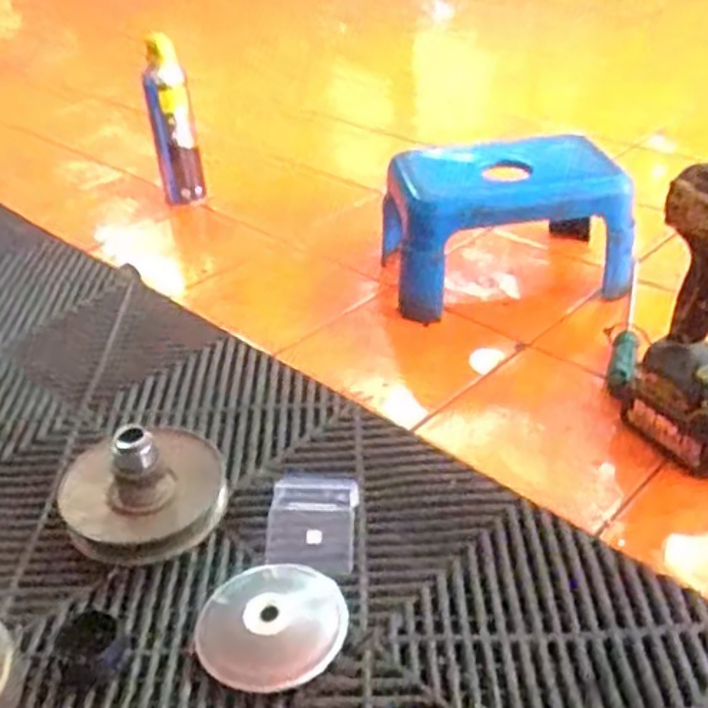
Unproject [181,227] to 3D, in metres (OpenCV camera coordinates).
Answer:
(-0.272, -0.200, 1.285)

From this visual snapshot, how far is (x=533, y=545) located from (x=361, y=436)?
0.644 feet

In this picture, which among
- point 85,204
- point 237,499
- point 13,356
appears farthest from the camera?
point 85,204

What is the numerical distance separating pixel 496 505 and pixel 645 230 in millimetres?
554

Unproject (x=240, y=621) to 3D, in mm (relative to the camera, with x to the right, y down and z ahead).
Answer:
(-83, 194, 592)

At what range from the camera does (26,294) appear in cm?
107.7

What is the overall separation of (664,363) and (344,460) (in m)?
0.301

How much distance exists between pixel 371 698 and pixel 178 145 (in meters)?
0.865

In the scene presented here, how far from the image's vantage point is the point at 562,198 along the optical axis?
3.006ft

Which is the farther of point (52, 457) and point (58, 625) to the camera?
point (52, 457)

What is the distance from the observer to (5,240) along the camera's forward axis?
1200 millimetres

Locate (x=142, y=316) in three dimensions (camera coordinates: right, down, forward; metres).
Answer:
(-0.258, -0.046, 0.997)

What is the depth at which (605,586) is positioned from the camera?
0.634 meters

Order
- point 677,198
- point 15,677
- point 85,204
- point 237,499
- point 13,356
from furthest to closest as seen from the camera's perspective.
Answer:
1. point 85,204
2. point 13,356
3. point 237,499
4. point 677,198
5. point 15,677

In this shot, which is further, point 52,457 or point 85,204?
point 85,204

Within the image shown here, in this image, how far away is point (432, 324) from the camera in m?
0.948

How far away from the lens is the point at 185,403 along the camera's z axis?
86.4 cm

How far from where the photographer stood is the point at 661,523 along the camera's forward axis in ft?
2.258

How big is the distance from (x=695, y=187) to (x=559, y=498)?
11.00 inches

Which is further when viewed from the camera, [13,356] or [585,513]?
[13,356]

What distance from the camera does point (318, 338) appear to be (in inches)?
39.22

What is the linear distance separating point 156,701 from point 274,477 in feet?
0.763

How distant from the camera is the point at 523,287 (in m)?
1.006
